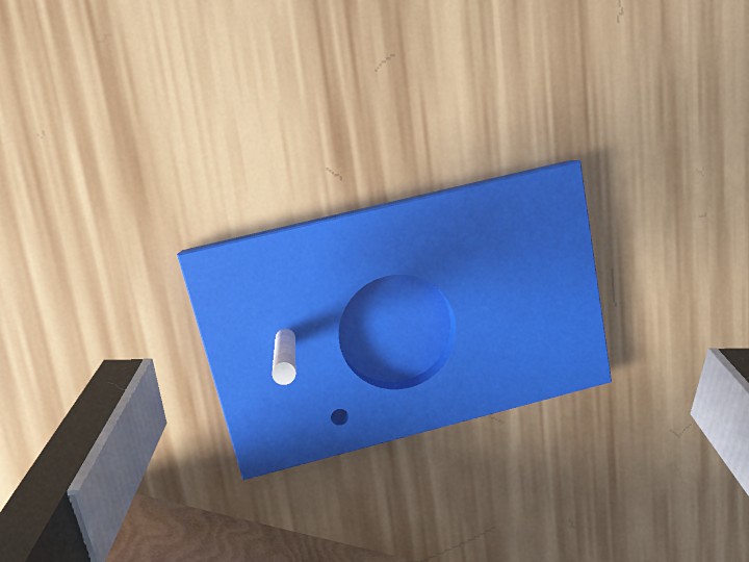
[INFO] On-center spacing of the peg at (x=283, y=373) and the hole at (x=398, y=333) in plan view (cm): 3.2 cm
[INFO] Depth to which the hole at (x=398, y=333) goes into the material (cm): 0.6 cm
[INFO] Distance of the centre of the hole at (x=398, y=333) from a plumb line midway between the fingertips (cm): 0.3 cm
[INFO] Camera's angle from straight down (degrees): 13°
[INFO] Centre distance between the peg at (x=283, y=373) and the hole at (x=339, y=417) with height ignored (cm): 2.8 cm
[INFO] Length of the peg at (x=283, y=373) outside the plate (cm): 2.9 cm
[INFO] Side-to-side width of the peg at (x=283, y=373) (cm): 0.5 cm
